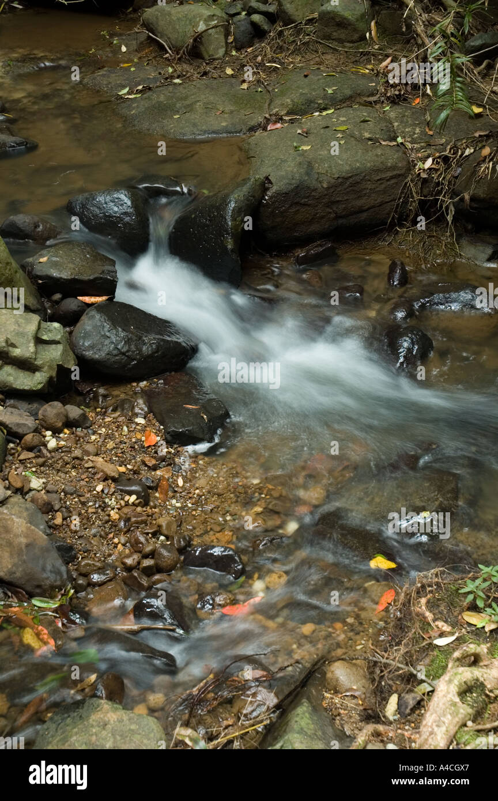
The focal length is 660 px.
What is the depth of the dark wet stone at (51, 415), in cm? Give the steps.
Endpoints: (53, 401), (53, 433)
Actual span ~ 23.3 cm
Span in pixels = 433 - 401 = 32 px
Depth = focal length * actual span / span in pixels = 660 * 23.3 / 32 = 480.6 cm
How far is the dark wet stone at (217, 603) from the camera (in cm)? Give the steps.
Endpoints: (196, 613), (231, 594)
Actual span ~ 23.5 cm
Span in pixels = sqrt((231 - 196)**2 + (613 - 594)**2) = 40 px
Depth = focal length * actual span / span in pixels = 660 * 23.5 / 40 = 387.8 cm
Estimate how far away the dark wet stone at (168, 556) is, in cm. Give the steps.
Endpoints: (166, 543), (166, 573)
Actual span ~ 18.8 cm
Span in pixels = 573 - 543 = 30 px
Depth = focal length * actual span / span in pixels = 660 * 18.8 / 30 = 413.6 cm
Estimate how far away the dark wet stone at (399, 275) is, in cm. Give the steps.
Endpoints: (397, 259), (397, 288)
Actual span ~ 28.9 cm
Span in pixels = 288 - 259 = 29 px
Depth = focal length * actual span / span in pixels = 660 * 28.9 / 29 = 657.7 cm
